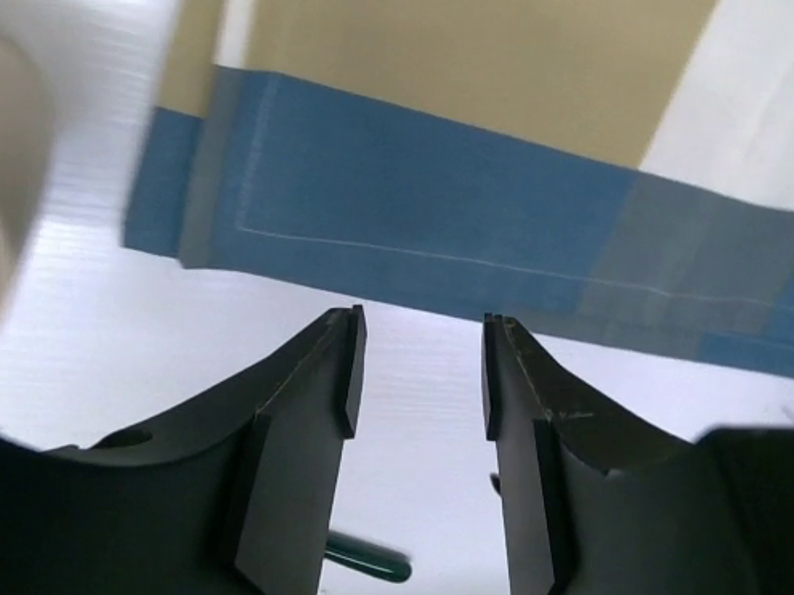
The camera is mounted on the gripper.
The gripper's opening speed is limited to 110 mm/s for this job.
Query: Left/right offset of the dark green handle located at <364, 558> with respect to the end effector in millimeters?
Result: left: 40
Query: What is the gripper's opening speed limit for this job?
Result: The gripper's opening speed limit is 110 mm/s.
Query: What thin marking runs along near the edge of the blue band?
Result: A pale line of stitching
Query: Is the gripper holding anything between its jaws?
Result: No, the gripper's jaws are open and hold nothing.
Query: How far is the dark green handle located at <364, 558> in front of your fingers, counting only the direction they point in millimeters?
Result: 13
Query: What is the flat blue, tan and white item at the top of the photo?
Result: It looks like a folded piece of cloth.
